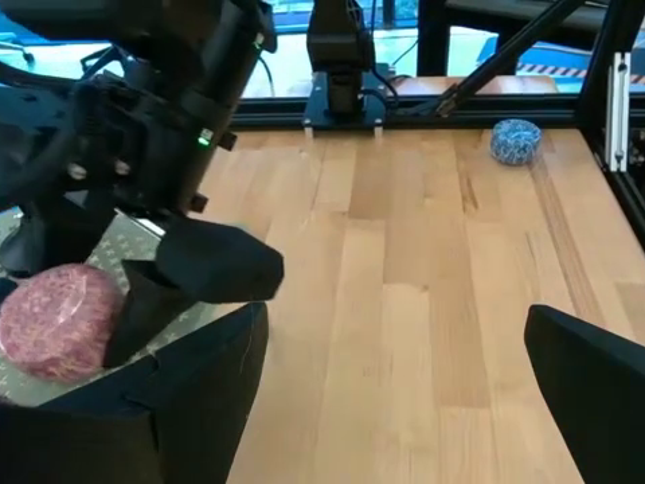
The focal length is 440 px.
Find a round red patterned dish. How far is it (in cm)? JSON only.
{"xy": [53, 324], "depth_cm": 22.8}
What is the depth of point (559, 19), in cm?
55.1
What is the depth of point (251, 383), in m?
0.095
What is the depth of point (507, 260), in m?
0.480
